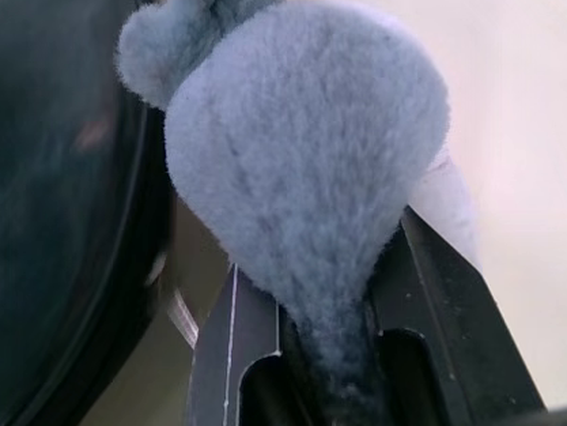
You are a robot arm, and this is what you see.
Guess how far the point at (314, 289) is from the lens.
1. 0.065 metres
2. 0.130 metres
1
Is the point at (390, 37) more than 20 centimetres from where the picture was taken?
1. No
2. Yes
1
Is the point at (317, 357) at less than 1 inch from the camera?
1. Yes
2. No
2
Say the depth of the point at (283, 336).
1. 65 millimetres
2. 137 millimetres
1
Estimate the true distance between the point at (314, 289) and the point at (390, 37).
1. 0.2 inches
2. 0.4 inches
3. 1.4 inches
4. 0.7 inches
3
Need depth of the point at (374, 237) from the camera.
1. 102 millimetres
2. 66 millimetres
2
